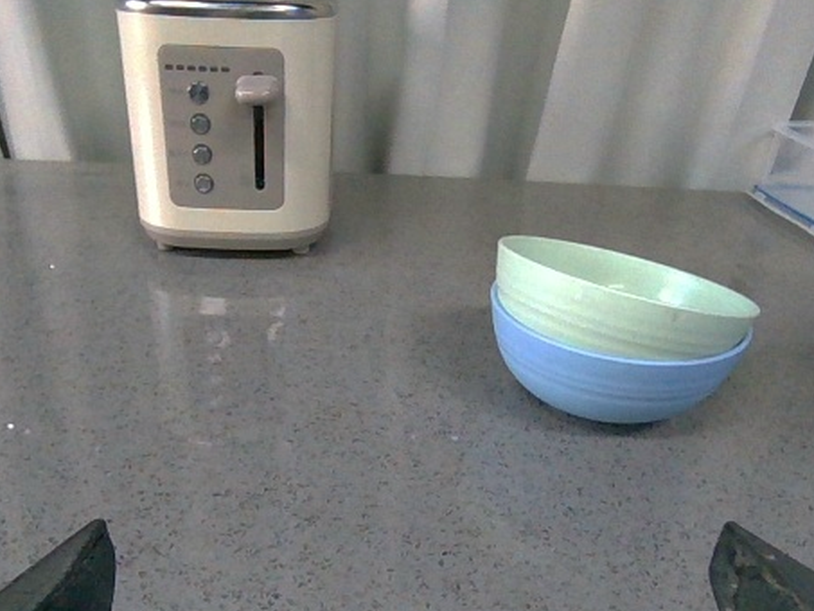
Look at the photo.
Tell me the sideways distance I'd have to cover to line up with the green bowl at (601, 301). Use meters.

0.113 metres to the right, more or less.

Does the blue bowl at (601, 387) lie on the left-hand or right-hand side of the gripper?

Hmm, right.

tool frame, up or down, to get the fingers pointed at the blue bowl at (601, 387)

You'd move down.

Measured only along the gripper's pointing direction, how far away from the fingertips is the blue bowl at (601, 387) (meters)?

The blue bowl at (601, 387) is 0.225 metres ahead.

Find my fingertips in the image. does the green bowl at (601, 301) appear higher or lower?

In the image, the green bowl at (601, 301) appears higher than the fingertips.

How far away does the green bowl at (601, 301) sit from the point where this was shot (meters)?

About 0.331 metres.

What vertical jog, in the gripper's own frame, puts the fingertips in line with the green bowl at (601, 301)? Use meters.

Move 0.058 metres down.

